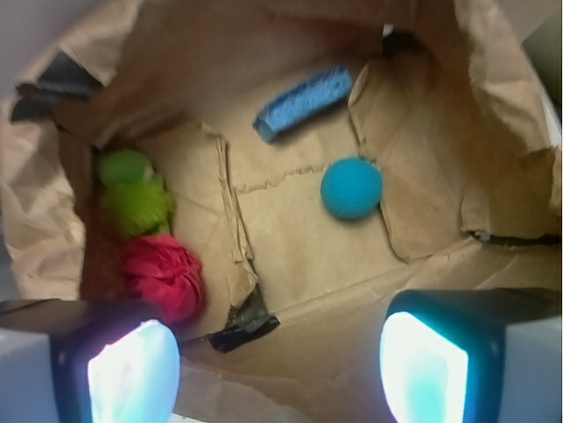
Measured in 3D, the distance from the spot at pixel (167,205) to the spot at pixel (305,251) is ten centimetres.
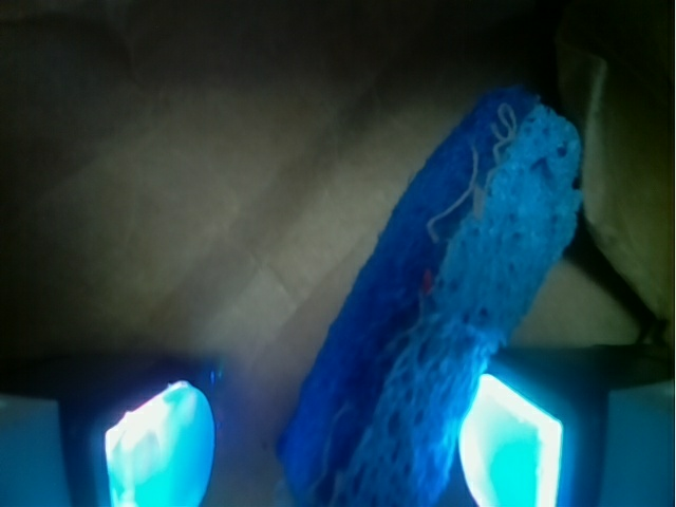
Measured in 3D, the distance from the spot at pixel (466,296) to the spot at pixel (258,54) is six centimetres.
